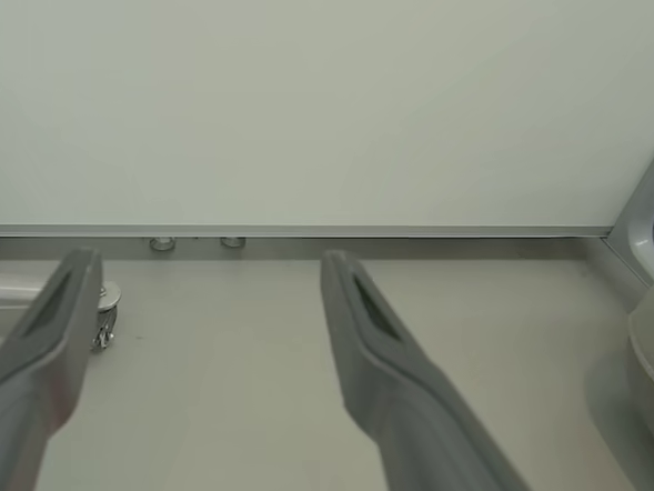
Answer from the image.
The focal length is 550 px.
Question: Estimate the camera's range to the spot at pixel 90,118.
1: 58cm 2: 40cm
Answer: 1

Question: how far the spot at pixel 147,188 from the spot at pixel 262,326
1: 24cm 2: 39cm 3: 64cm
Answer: 1

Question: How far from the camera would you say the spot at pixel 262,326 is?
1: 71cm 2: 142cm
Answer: 1

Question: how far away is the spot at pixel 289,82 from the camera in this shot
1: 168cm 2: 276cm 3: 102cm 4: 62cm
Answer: 4

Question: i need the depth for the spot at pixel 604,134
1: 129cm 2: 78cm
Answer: 2

